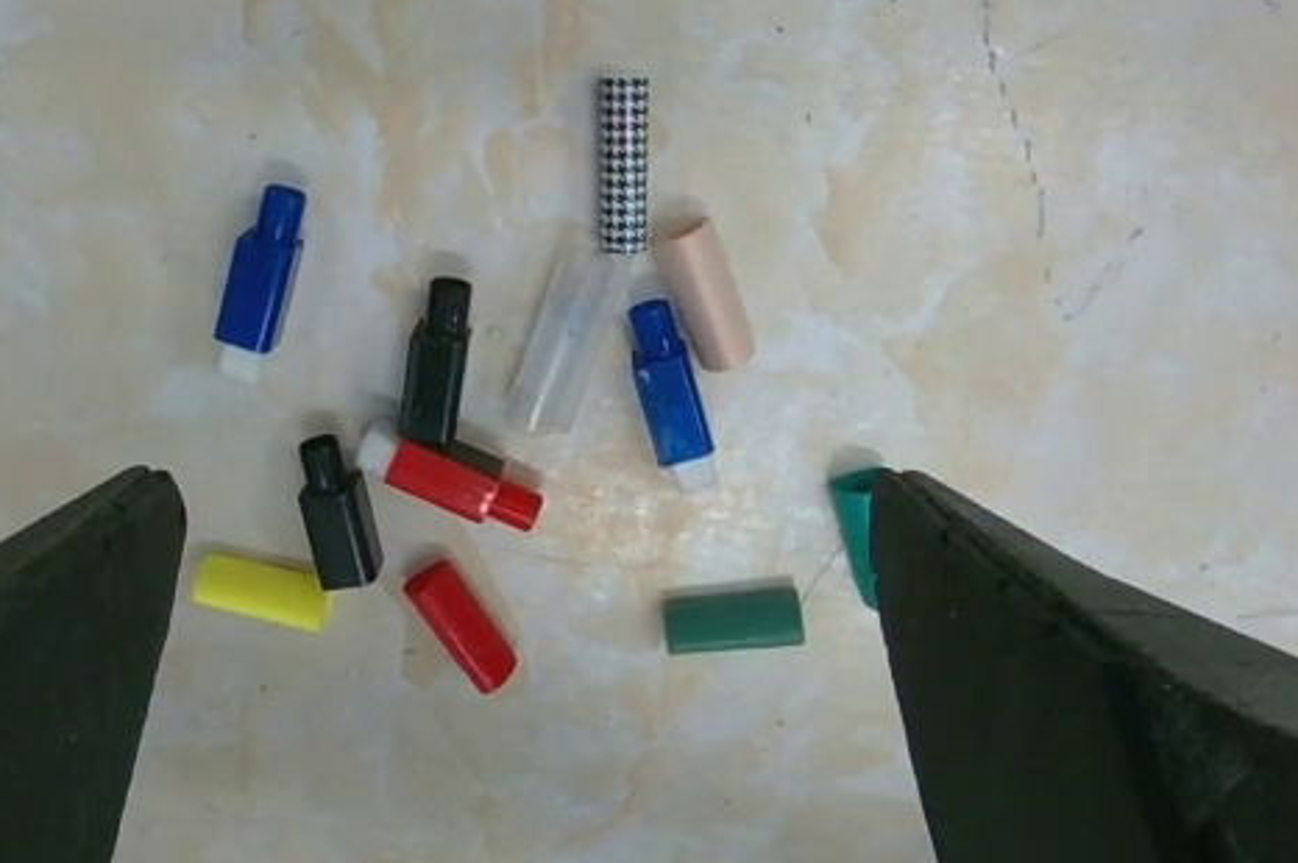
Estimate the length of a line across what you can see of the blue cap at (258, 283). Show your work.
Real span ≈ 3.4 cm
Edges: (242, 350), (283, 188)
Span in the image = √((283 - 242)² + (350 - 188)²) = 167 px
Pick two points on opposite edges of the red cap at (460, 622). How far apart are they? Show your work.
Real span ≈ 3.3 cm
Edges: (422, 568), (504, 684)
Span in the image = √((504 - 422)² + (684 - 568)²) = 142 px
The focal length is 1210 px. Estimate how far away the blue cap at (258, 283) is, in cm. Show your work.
Depth = focal length · real span / span in the image = 1210 · 3.4 / 167 = 24.6 cm
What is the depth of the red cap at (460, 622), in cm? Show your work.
Depth = focal length · real span / span in the image = 1210 · 3.3 / 142 = 28.1 cm
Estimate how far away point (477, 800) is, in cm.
29.4
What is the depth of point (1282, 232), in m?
0.24
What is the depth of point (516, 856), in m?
0.30
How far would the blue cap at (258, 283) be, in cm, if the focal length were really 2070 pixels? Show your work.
Depth = focal length · real span / span in the image = 2070 · 3.4 / 167 = 42.1 cm
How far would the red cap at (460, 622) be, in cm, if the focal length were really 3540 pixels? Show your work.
Depth = focal length · real span / span in the image = 3540 · 3.3 / 142 = 82.3 cm
